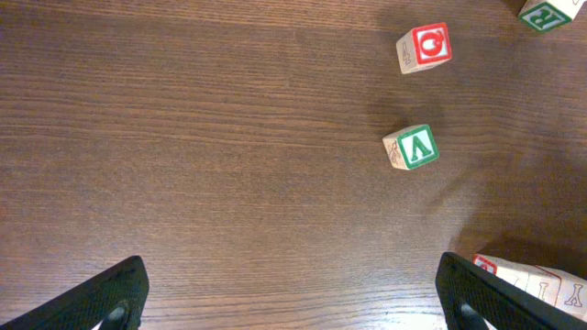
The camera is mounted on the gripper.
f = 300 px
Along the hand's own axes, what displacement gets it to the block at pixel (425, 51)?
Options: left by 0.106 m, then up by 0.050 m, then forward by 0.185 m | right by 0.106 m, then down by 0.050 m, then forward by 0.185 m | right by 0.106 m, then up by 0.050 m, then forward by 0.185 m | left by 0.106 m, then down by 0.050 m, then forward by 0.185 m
right by 0.106 m, then up by 0.050 m, then forward by 0.185 m
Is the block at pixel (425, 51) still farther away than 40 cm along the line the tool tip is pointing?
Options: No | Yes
No
